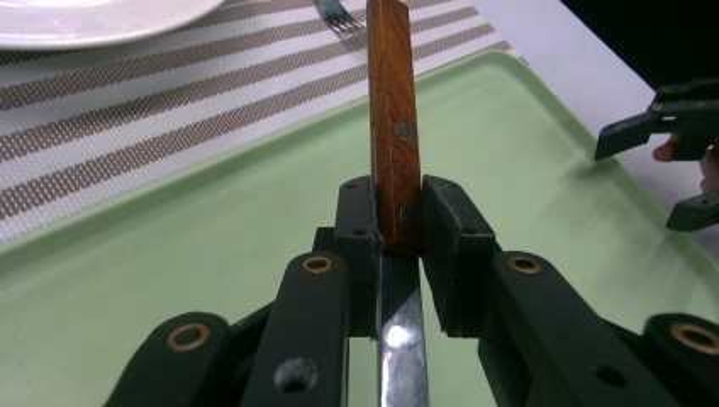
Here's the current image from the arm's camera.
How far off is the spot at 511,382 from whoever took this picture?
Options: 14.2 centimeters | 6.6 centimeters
6.6 centimeters

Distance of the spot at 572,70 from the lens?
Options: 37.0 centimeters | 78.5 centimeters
37.0 centimeters

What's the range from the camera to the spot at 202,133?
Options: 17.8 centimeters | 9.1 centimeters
17.8 centimeters

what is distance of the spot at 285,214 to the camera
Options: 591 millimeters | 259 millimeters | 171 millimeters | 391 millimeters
171 millimeters

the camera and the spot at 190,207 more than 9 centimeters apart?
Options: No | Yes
Yes

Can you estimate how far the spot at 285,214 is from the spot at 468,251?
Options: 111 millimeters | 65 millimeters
111 millimeters

